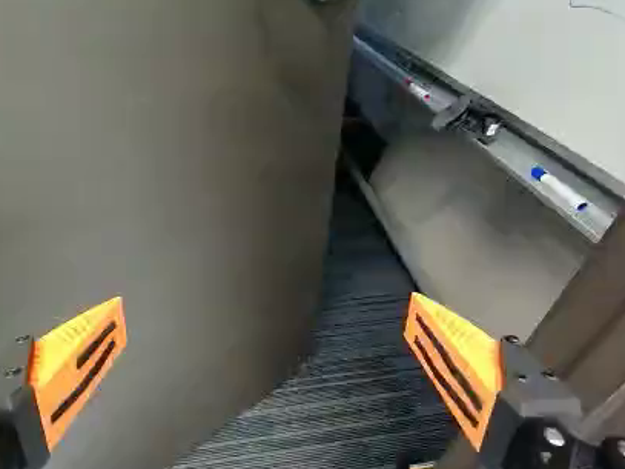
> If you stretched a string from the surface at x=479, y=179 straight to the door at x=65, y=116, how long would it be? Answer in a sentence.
The 3D distance between the surface at x=479, y=179 and the door at x=65, y=116 comes to 42.9 inches.
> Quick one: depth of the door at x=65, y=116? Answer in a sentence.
Seen from the camera, the door at x=65, y=116 lies at a depth of 12.6 inches.
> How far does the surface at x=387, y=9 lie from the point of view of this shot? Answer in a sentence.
In camera coordinates, the surface at x=387, y=9 has a depth of 50.3 inches.
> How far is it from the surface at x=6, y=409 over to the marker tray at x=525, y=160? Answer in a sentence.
In the real scene, the surface at x=6, y=409 and the marker tray at x=525, y=160 are separated by 33.9 inches, point to point.
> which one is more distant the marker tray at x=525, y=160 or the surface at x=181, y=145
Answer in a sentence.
In terms of distance to the camera, between the marker tray at x=525, y=160 and the surface at x=181, y=145 the larger belongs to the marker tray at x=525, y=160.
